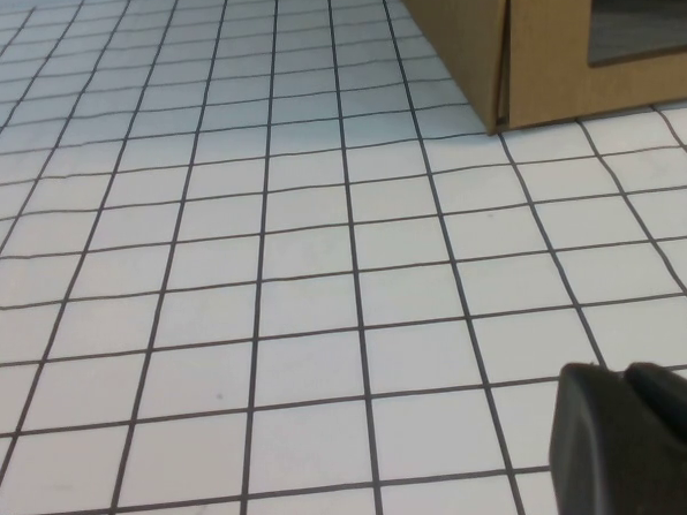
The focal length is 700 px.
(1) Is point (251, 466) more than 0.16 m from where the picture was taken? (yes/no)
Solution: Yes.
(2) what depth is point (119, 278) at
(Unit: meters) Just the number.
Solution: 0.362
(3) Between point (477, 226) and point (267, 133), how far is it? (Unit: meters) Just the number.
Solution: 0.169
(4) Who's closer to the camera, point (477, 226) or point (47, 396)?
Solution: point (47, 396)
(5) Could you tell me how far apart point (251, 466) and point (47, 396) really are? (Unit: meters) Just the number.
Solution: 0.103
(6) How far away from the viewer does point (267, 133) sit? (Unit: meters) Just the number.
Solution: 0.462
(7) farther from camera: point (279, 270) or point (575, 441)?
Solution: point (279, 270)
